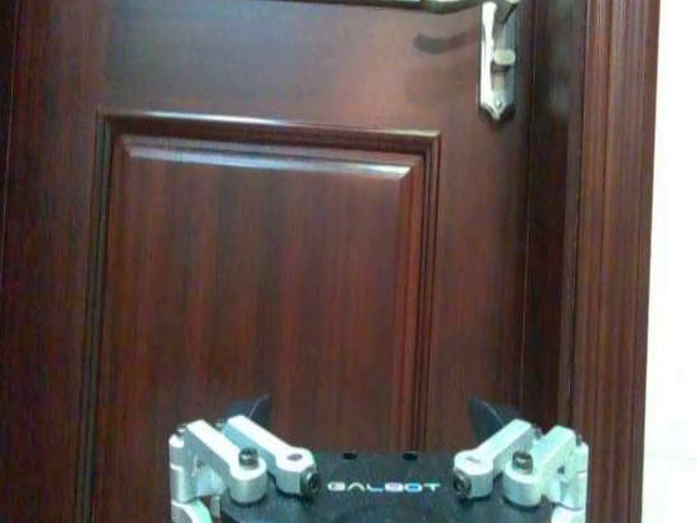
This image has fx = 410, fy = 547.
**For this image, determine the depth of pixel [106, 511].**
522 millimeters

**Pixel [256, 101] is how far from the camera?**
524 millimeters

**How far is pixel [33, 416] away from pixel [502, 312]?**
601 millimeters

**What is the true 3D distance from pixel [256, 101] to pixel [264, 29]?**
70 millimeters

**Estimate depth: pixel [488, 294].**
506 millimeters

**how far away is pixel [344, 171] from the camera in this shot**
520 millimeters

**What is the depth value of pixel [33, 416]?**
518 millimeters

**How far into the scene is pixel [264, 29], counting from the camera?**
527 millimeters

